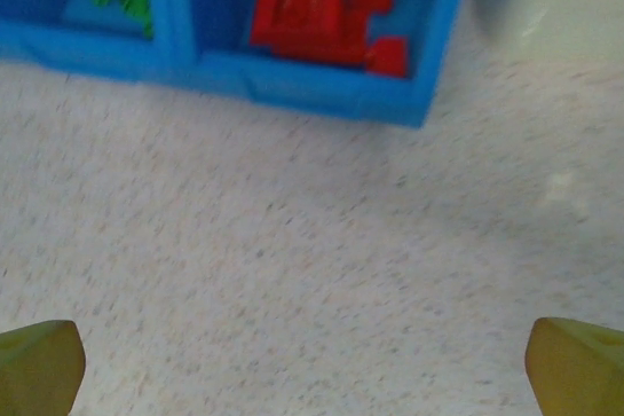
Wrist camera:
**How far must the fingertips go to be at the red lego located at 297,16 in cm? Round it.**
24 cm

